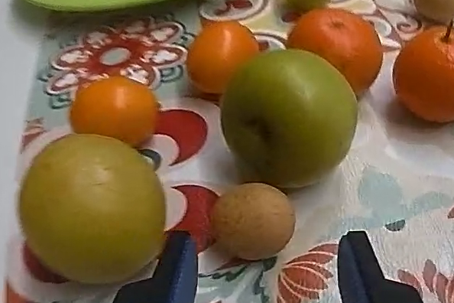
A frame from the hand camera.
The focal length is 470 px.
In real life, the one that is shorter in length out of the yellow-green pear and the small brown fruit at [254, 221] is the small brown fruit.
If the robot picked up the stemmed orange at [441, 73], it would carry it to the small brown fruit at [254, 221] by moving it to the left in the frame.
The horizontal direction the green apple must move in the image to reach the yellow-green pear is left.
